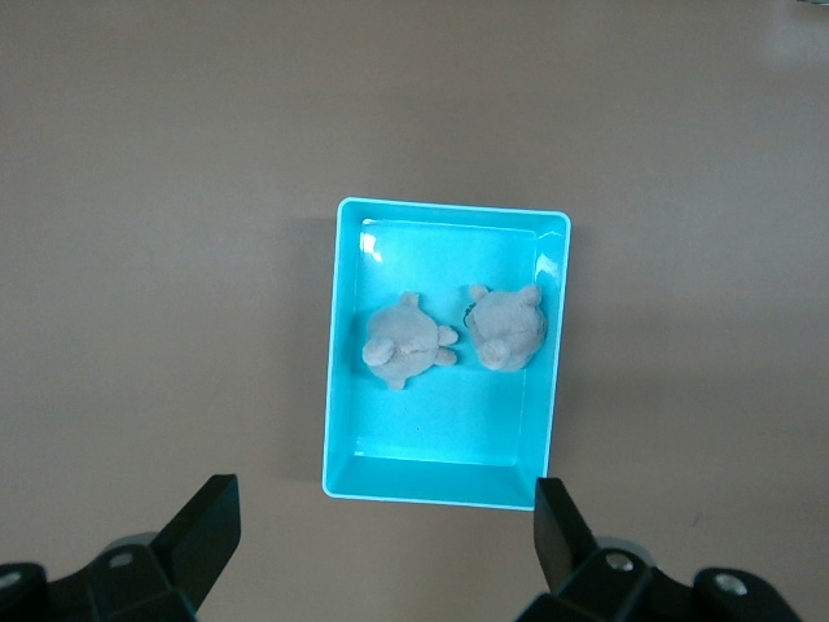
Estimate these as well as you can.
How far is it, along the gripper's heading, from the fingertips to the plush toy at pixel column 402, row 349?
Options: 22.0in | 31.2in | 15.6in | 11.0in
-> 15.6in
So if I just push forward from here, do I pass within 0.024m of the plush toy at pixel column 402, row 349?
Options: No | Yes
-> Yes
